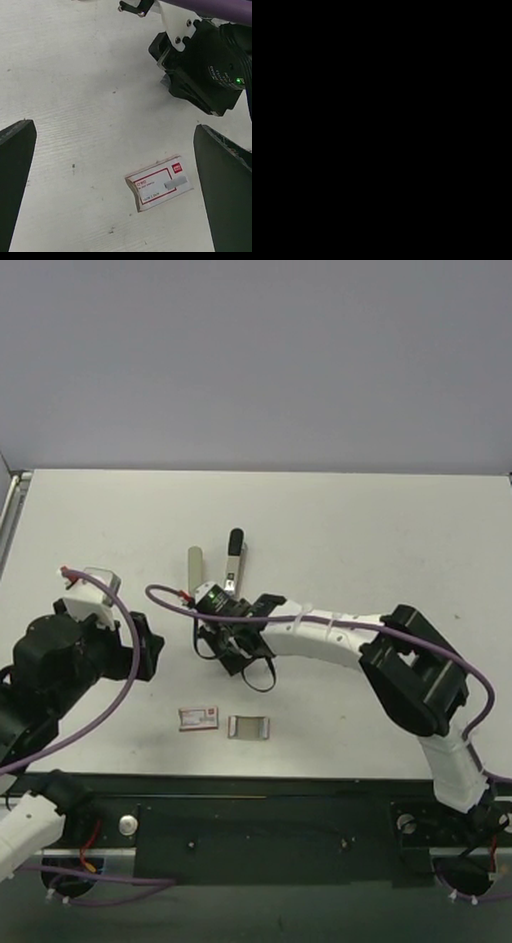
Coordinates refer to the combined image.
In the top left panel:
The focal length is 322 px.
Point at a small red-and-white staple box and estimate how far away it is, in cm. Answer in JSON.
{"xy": [160, 181], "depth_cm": 35.4}
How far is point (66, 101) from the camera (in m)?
0.37
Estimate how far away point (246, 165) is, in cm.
9.2
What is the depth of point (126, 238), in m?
0.34
